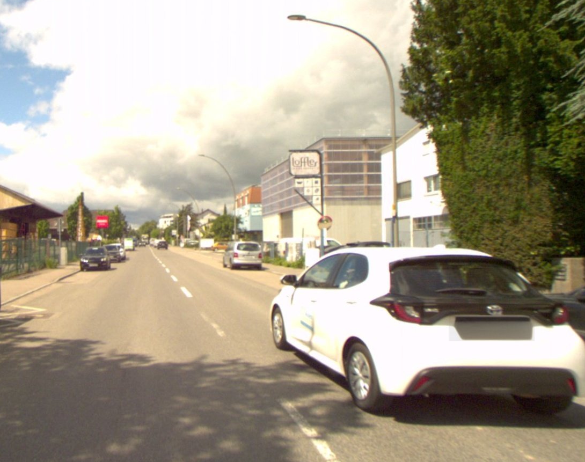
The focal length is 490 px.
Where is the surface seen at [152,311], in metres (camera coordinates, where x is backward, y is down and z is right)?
(-11.30, 1.94, -3.37)

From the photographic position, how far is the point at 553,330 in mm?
3761

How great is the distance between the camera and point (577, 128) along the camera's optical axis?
11074mm

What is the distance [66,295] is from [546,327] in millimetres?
13968

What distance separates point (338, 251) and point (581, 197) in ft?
52.5

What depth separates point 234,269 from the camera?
2787 cm

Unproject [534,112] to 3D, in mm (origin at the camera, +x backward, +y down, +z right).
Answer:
(-12945, -2539, 4873)

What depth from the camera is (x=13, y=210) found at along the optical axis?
146 feet

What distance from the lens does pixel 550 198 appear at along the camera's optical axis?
39.4 ft

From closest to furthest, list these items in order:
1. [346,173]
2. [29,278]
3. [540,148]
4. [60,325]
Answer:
[60,325]
[540,148]
[29,278]
[346,173]

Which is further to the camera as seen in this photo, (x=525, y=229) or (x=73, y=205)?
(x=73, y=205)

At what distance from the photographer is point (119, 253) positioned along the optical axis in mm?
38095

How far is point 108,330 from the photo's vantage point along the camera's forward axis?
8.76 m

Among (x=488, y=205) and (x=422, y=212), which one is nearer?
(x=488, y=205)

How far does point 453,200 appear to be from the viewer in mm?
14864

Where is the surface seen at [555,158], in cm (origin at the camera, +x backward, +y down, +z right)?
(-1167, -138, 475)

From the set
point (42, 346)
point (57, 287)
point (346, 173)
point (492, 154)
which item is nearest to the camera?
point (42, 346)

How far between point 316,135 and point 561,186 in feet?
156

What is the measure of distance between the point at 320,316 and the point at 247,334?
353cm

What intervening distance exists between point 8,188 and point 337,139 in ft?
111

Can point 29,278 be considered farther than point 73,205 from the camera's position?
No

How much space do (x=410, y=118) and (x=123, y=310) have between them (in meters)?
9.44

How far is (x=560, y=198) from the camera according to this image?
473 inches
